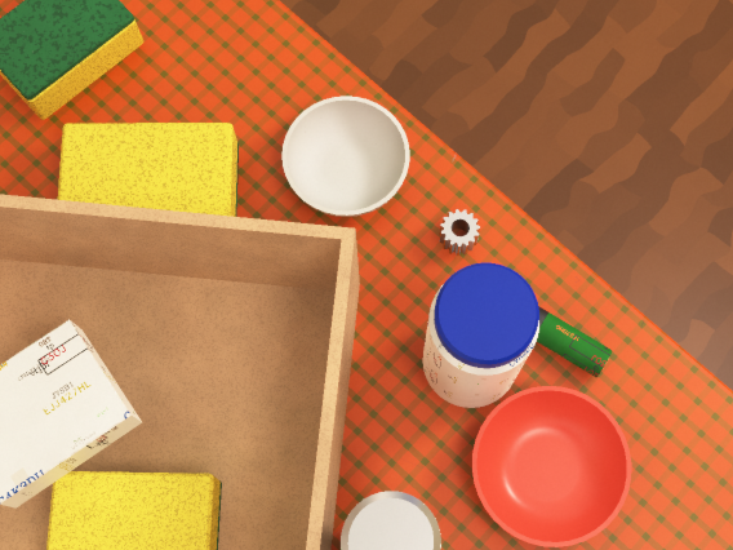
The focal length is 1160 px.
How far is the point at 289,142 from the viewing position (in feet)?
2.586

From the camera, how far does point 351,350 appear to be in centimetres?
76.2

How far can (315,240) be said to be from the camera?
67.8 cm

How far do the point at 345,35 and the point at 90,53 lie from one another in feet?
3.010

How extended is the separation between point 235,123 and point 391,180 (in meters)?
0.119

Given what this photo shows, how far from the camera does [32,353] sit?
704mm

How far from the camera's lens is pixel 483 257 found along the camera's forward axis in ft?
2.595

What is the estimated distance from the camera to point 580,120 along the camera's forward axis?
164.0 centimetres

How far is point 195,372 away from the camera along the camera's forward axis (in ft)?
2.524

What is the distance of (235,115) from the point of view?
2.697ft

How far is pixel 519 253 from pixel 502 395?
3.98 inches

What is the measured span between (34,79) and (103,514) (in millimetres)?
293

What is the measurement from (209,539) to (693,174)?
110.8cm

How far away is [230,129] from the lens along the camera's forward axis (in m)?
0.781

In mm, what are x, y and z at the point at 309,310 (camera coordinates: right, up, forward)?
(-38, -24, 780)

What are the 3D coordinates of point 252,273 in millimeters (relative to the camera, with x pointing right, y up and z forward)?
(-74, 1, 761)

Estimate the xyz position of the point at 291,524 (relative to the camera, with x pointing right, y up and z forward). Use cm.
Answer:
(-4.8, -15.8, 74.1)
